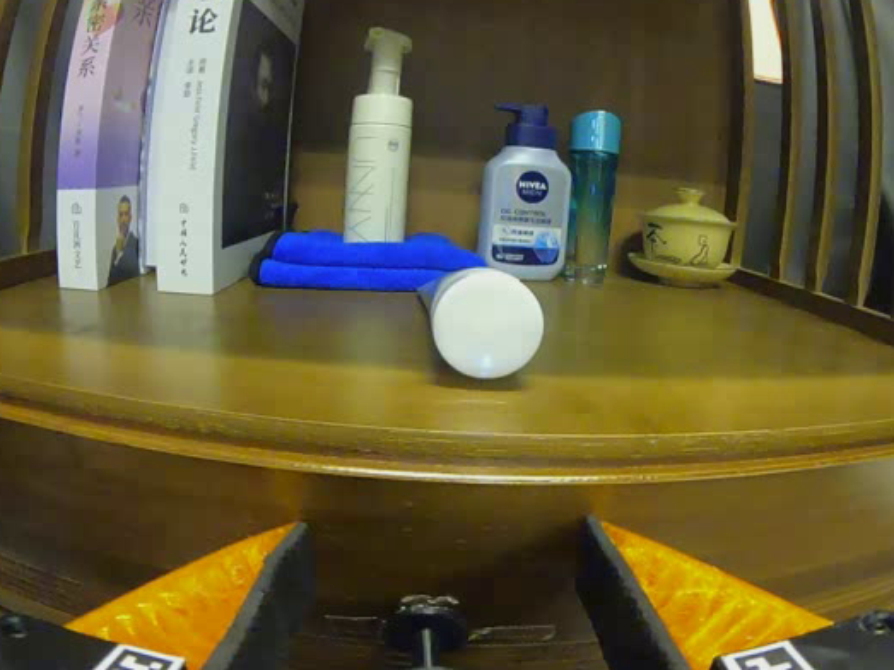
**How far into the scene is the white pump bottle at pixel (375, 207), counting from the camera? Answer in cm.**
36.1

**I'm about to grab the small white tube at pixel (488, 318). How wide is it? Answer in cm.**
3.5

**Please compute the straight-line distance between the small white tube at pixel (488, 318) and the saucer at pixel (686, 276). Answer in cm.**
27.5

